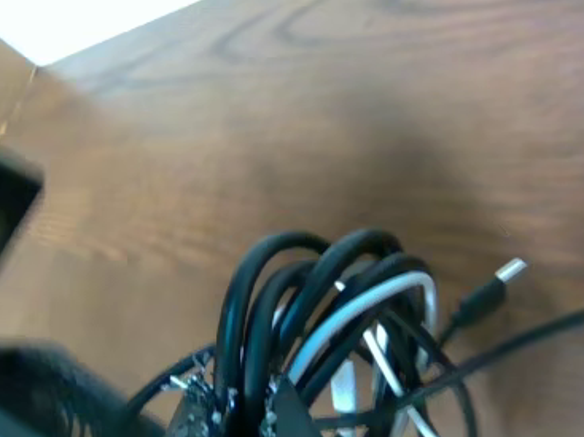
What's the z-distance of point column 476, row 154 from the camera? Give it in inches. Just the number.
12.7
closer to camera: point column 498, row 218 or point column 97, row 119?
point column 498, row 218
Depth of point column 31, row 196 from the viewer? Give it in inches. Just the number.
6.1
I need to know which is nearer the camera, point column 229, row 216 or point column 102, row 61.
point column 229, row 216
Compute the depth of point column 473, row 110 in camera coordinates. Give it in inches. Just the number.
13.4
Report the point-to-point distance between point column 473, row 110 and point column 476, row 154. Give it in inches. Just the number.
1.3
